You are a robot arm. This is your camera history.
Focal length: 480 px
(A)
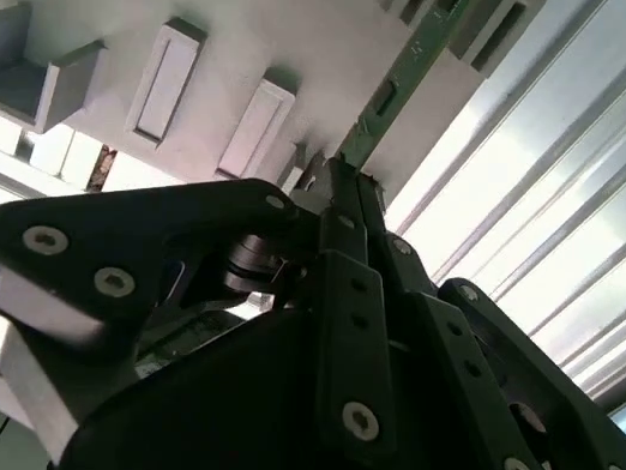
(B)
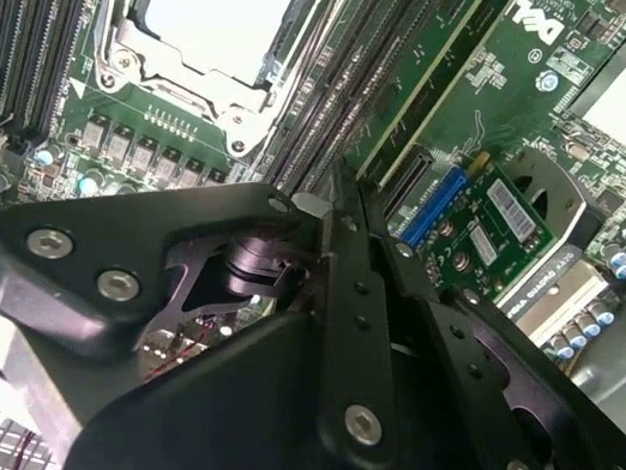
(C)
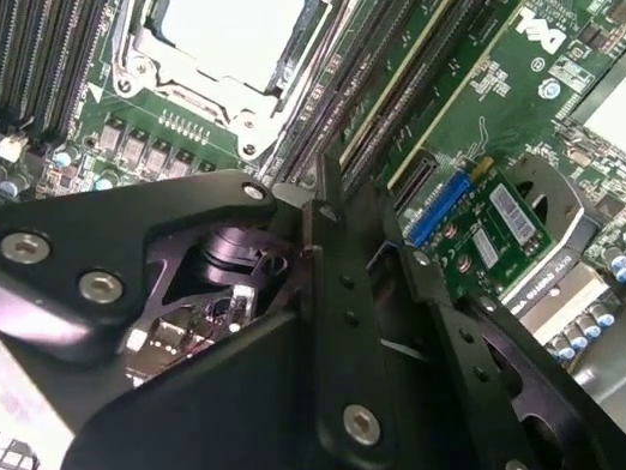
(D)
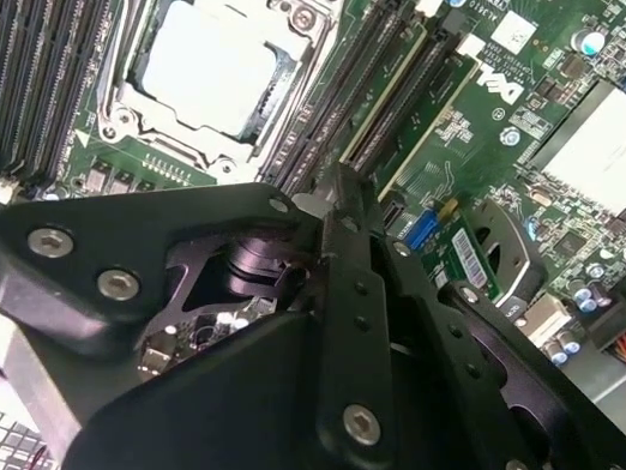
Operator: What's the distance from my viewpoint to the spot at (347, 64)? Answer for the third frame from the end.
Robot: 0.177 m.
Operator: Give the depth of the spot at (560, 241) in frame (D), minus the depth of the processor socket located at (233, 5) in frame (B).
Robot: 0.064 m.
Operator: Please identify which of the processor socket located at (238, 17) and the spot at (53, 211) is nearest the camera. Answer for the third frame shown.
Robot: The spot at (53, 211).
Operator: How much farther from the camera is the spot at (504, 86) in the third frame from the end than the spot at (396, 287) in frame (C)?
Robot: 0.065 m.
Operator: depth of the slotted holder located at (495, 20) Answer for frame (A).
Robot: 0.182 m.
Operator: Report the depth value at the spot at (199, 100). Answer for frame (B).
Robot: 0.181 m.
